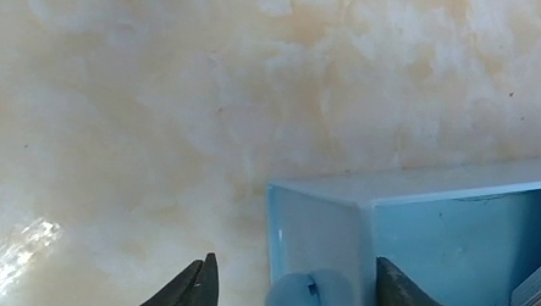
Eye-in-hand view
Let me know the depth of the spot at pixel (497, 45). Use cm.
21.9 centimeters.
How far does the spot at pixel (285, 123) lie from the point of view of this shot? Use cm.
19.4 centimeters.
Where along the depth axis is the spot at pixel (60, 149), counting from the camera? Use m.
0.171 meters.
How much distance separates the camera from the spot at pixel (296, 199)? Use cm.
16.8 centimeters.
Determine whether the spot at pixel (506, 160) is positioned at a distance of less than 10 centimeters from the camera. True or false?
False.
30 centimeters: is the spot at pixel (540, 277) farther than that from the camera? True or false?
False.
